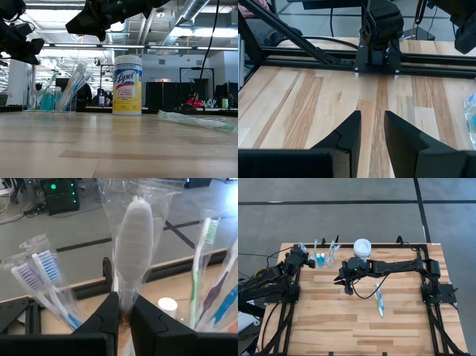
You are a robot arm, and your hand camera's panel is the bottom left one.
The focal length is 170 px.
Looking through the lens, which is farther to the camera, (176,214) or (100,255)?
(176,214)

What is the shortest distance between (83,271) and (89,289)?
1.42 metres

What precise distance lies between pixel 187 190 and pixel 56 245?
107.88 inches

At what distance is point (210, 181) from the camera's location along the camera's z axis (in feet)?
12.14

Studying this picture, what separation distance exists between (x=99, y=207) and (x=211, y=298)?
2.85 metres

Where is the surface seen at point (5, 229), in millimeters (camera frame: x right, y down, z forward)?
(-1632, -541, 2338)

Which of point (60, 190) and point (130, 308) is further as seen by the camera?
point (60, 190)

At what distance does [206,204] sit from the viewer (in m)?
2.89

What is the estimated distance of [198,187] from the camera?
135.42 inches

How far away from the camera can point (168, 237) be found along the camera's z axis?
83.83 inches

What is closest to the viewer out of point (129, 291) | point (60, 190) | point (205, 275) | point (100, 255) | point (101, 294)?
point (129, 291)

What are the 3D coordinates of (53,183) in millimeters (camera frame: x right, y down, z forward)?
(-970, -1245, 2453)

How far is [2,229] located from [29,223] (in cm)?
38.4

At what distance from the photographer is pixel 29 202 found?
2.99 metres

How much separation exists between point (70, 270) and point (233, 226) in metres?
2.20

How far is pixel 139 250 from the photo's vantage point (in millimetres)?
77

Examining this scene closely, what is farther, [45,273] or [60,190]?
[60,190]

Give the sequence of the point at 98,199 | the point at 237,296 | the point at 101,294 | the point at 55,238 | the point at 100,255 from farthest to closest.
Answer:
1. the point at 98,199
2. the point at 55,238
3. the point at 100,255
4. the point at 101,294
5. the point at 237,296

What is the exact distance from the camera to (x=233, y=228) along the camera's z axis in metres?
2.31

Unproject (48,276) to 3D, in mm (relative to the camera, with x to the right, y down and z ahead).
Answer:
(-63, 9, 147)

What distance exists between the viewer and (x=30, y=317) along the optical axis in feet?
0.90

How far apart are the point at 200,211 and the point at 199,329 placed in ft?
9.39

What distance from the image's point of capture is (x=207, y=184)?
3.45m
